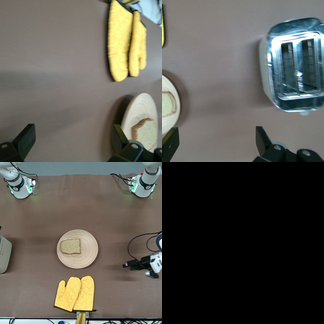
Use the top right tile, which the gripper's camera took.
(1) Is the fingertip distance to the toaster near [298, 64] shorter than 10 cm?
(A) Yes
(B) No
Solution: B
